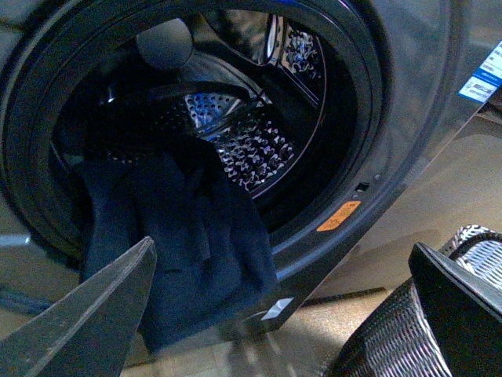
The lateral move that lines the hand up with the washing machine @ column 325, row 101 is 7.9 cm to the right.
Looking down the gripper's axis, the fingertips are behind the washing machine by 30.0 cm.
